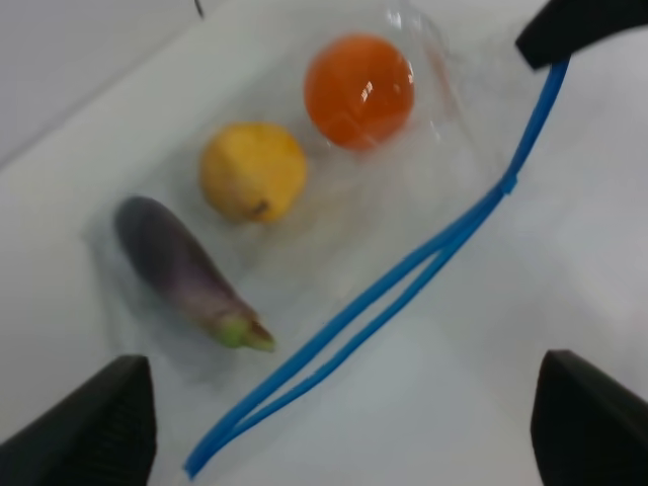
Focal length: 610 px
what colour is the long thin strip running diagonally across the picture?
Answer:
bright blue
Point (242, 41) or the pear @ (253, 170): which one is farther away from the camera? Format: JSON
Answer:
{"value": "point (242, 41)"}
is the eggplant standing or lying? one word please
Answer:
lying
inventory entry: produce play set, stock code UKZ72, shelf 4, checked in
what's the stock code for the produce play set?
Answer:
the stock code is UKZ72.
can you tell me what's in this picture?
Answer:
an eggplant, a yellow fruit-like item and a shiny orange round item sit on a pale surface next to a long blue strip, with black gripper parts at the edges.
